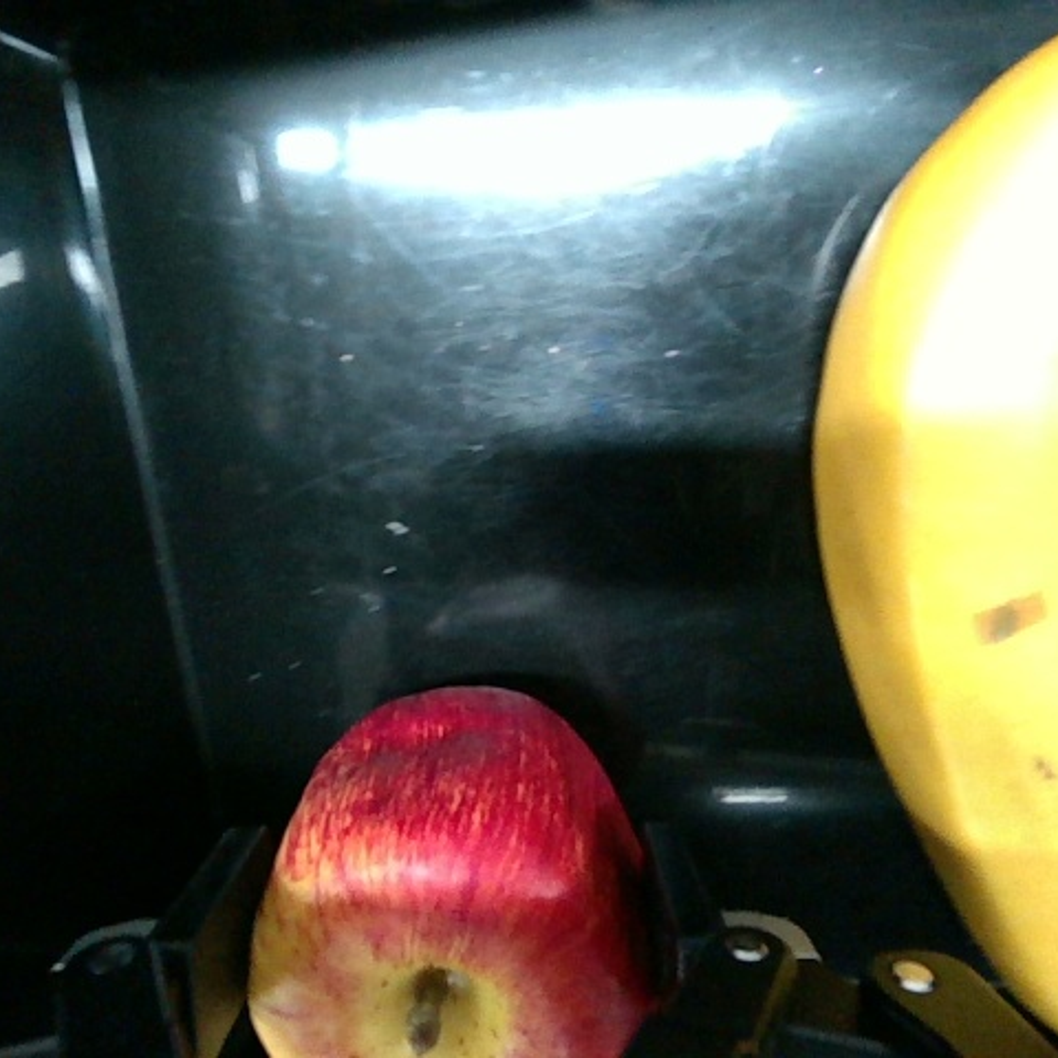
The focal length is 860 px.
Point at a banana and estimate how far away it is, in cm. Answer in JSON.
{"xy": [1006, 265], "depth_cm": 12.3}
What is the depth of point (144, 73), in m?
0.160
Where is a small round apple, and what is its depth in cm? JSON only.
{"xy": [452, 904], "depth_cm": 12.6}
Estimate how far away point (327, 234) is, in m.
0.166
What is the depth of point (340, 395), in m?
0.174
